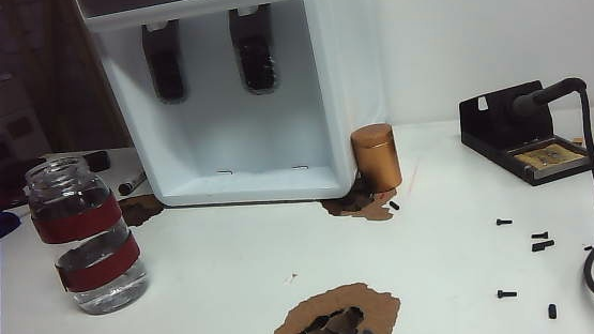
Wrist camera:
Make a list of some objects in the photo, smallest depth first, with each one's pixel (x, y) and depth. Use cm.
- clear glass jar: [99, 263]; 40.8 cm
- brown cardboard piece: [372, 207]; 52.9 cm
- copper cylinder: [374, 147]; 53.4 cm
- brown cardboard piece: [136, 211]; 62.2 cm

